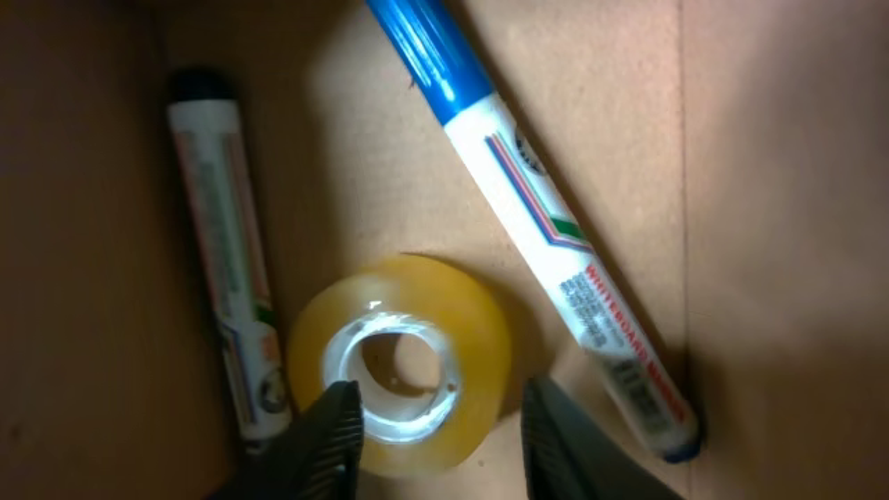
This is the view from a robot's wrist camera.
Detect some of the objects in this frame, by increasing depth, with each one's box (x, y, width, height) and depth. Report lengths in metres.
- blue whiteboard marker: [368, 0, 332, 462], 0.098 m
- black whiteboard marker: [168, 68, 124, 386], 0.110 m
- clear tape roll: [288, 256, 223, 222], 0.118 m

